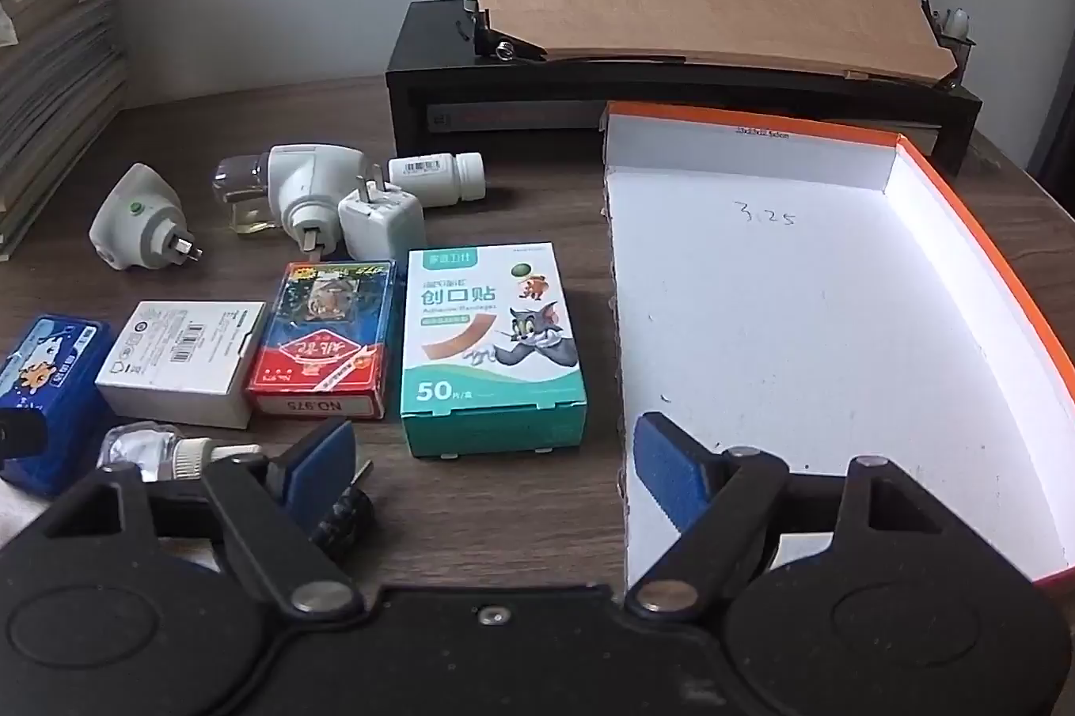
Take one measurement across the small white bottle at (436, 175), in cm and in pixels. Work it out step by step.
True span ≈ 3.1 cm
Edge pixels: (434, 154), (440, 207)
Span in pixels = √((440 - 434)² + (207 - 154)²) = 53 px
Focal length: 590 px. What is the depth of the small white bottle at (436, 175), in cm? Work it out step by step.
Distance from the camera = focal length · true span / span in pixels = 590 · 3.1 / 53 = 34.5 cm
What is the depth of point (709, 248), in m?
0.318
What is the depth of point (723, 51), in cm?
32.8
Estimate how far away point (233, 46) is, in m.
0.522
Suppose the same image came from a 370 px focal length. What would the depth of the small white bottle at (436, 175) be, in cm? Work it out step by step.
Distance from the camera = focal length · true span / span in pixels = 370 · 3.1 / 53 = 21.6 cm
